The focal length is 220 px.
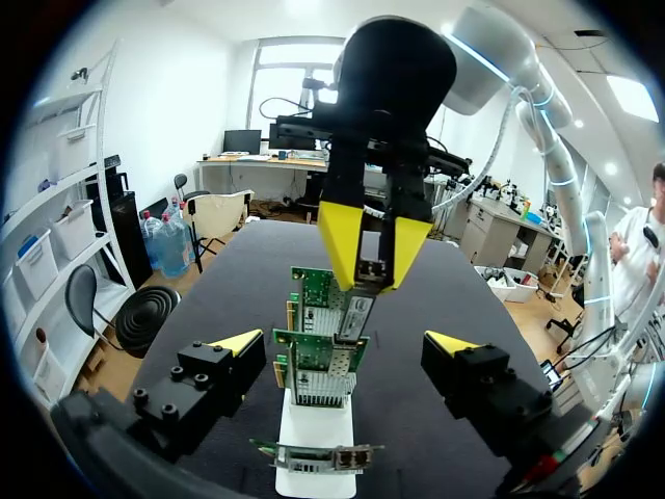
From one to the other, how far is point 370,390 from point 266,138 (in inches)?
128.50

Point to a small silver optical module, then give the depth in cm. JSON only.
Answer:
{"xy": [356, 312], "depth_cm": 12.0}

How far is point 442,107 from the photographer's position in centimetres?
224.9

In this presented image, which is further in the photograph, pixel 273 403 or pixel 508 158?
pixel 508 158

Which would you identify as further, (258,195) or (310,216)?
(258,195)

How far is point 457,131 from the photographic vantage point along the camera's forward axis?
2.360m

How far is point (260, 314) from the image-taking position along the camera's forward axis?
0.331 m

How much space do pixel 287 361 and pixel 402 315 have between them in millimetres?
270

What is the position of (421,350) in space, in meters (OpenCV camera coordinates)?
(0.125, 0.153, 0.307)

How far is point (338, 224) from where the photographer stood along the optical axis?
0.113 meters

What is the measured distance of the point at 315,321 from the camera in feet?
0.753

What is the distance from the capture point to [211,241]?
167.9 cm

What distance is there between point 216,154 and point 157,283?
82.73 inches

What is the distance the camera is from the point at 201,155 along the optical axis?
85.56 inches

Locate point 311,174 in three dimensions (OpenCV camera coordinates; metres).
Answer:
(-0.368, -0.940, 2.432)

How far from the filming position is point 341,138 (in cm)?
12.5

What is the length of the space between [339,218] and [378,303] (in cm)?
31.3

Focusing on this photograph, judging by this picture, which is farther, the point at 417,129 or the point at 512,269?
the point at 512,269
